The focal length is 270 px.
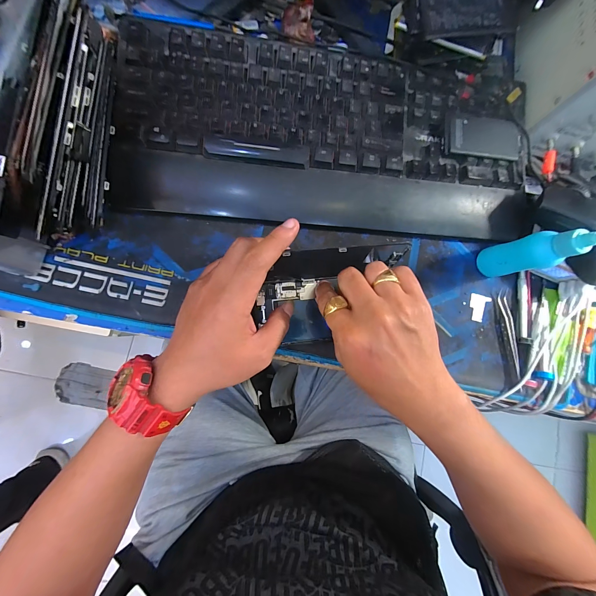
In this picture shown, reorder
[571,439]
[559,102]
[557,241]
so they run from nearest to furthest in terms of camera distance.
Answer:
[557,241] → [559,102] → [571,439]

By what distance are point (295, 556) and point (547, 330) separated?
1.215 ft

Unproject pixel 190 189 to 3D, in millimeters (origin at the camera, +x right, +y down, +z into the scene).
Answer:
(-108, -109, 270)

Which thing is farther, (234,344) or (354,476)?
(354,476)

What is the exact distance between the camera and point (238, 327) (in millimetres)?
206

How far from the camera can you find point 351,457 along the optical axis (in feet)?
1.357

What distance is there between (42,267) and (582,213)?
534 millimetres

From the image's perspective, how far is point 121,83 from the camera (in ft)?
0.839

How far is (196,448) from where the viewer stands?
44.6 centimetres

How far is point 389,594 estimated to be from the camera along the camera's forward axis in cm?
23.1

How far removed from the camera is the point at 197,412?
18.62 inches

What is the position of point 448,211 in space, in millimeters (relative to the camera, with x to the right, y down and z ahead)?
(167, -96, 297)

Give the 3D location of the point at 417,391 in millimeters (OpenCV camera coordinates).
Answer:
(94, 74, 212)

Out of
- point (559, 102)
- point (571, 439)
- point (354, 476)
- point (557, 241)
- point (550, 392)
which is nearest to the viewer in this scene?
point (557, 241)

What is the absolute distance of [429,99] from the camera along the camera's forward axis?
29.1 cm

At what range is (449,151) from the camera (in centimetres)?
28.7

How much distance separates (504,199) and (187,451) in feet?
1.872

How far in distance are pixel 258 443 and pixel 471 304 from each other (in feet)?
1.414

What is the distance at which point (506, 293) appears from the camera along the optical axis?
12.52 inches

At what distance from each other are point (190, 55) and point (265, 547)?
1.659ft

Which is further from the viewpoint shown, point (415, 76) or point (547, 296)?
point (547, 296)

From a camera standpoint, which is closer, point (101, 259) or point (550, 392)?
point (101, 259)

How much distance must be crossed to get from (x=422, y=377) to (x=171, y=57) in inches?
14.64
